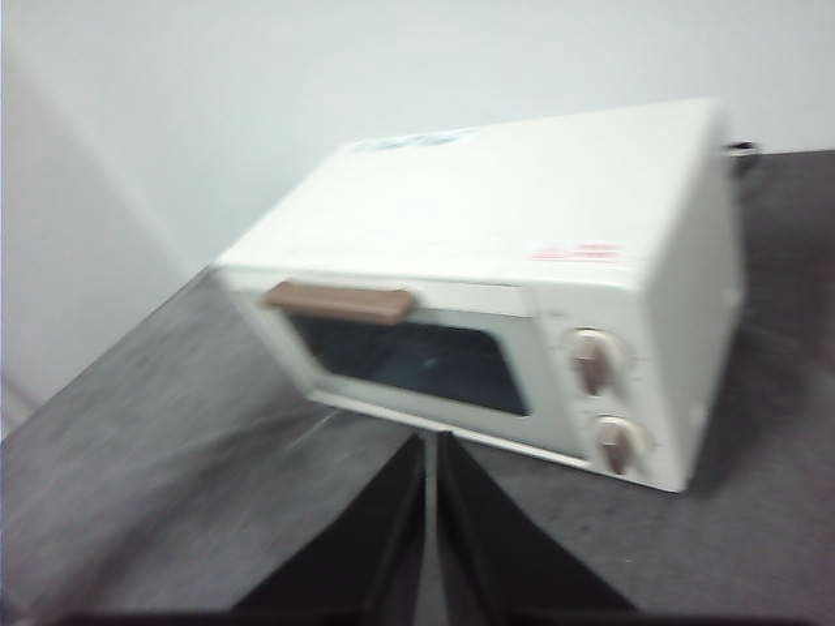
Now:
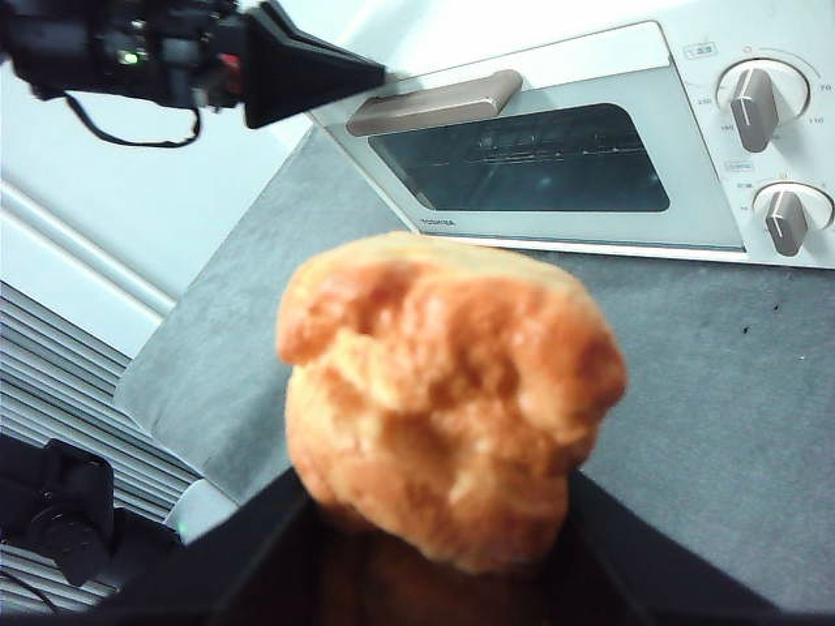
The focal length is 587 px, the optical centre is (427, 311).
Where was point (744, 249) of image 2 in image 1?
[585, 458]
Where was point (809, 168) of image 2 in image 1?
[632, 410]
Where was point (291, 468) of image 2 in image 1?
on the gripper
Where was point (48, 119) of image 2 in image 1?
out of view
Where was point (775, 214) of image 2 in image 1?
[606, 441]
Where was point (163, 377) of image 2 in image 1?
[0, 502]
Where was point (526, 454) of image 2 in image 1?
moved
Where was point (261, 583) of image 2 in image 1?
on the gripper
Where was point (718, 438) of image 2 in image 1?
out of view
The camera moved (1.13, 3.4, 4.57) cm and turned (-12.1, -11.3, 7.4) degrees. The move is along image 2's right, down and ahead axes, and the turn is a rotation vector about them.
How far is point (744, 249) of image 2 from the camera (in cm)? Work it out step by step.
Match in image 1: (585, 458)
Lens distortion: small
Corrected for the turn = (585, 458) rotated by (12.1, 11.3, -7.4) degrees = (723, 307)
Parallax in y = 307 - 249 = 58 px
Pixels from centre = 307 - 311 = -4 px
Depth = (focal length × move down - pixels from centre × move ahead) / parallax = (587 × 3.4 - (-4) × 4.57) / 58 = (1995.8 - (-18.28)) / 58 = 2014.08 / 58 = 34.7 cm
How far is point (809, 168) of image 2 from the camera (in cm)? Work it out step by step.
Match in image 1: (632, 410)
Lens distortion: small
Corrected for the turn = (632, 410) rotated by (12.1, 11.3, -7.4) degrees = (775, 251)
Parallax in y = 251 - 168 = 83 px
Pixels from centre = 251 - 311 = -60 px
Depth = (focal length × move down - pixels from centre × move ahead) / parallax = (587 × 3.4 - (-60) × 4.57) / 83 = (1995.8 - (-274.2)) / 83 = 2270 / 83 = 27.3 cm
